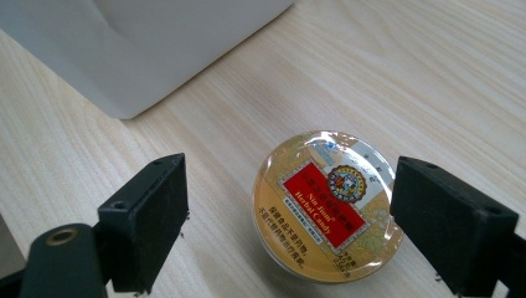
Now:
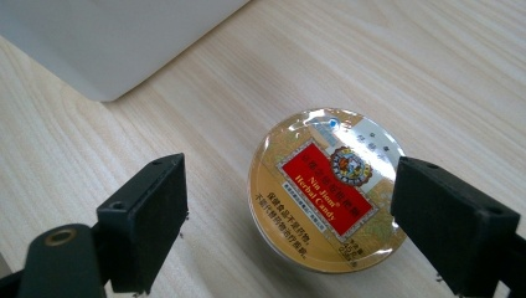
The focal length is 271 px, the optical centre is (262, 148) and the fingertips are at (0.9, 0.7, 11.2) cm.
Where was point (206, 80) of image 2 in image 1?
[216, 101]
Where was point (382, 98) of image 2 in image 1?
[378, 122]
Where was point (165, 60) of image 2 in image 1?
[180, 82]
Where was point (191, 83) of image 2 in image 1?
[202, 104]
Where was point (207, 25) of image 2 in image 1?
[218, 52]
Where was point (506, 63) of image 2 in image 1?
[494, 92]
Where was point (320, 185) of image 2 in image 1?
[318, 201]
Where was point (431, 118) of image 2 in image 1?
[423, 141]
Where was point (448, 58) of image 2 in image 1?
[439, 86]
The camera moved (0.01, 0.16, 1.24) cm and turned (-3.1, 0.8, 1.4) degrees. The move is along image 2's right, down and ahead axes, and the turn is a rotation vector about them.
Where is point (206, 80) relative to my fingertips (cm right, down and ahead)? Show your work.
In image 1: (216, 101)
Lens distortion: small
With the camera's turn undone = (216, 101) rotated by (3.1, -0.8, -1.4) degrees = (210, 87)
Shift in y = 87 − 80 = 7 px, too small to triangulate
Estimated depth ≈ 15.8 cm
Right of the camera = (x − centre x) × depth / focal length = (206 − 262) × 15.8 / 271 = -3.3 cm
Down from the camera = (y − centre y) × depth / focal length = (80 − 148) × 15.8 / 271 = -4.0 cm
Offset = (right, down, depth) − fingertips = (-3.3, -4.0, 15.8) − (0.9, 0.7, 11.2) = (-4.2, -4.7, 4.6) cm
Would closing now pinch that exact spot? no
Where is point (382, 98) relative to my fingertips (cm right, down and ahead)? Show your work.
In image 1: (378, 122)
Lens distortion: small
With the camera's turn undone = (378, 122) rotated by (3.1, -0.8, -1.4) degrees = (373, 105)
Shift in x = 373 − 382 = -9 px, too small to triangulate
Estimated depth ≈ 15.4 cm
Right of the camera = (x − centre x) × depth / focal length = (382 − 262) × 15.4 / 271 = 6.8 cm
Down from the camera = (y − centre y) × depth / focal length = (98 − 148) × 15.4 / 271 = -2.8 cm
Offset = (right, down, depth) − fingertips = (6.8, -2.8, 15.4) − (0.9, 0.7, 11.2) = (5.9, -3.5, 4.2) cm
Would closing now pinch that exact spot? no
